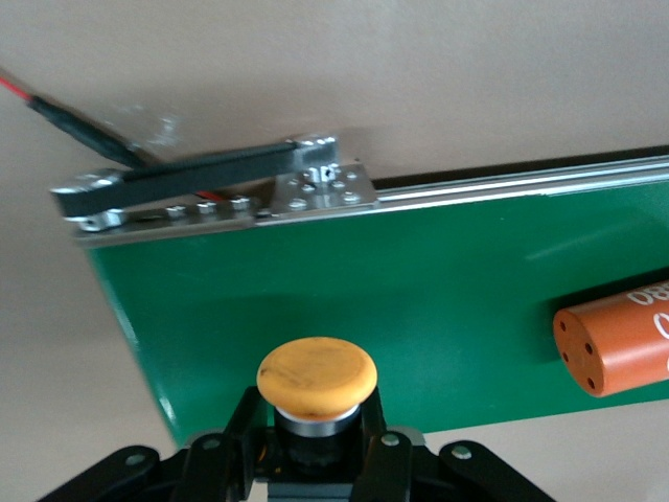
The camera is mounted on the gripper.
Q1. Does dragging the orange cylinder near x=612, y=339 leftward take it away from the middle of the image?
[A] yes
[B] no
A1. [B]

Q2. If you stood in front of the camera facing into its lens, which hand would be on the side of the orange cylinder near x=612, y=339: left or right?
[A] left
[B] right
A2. [A]

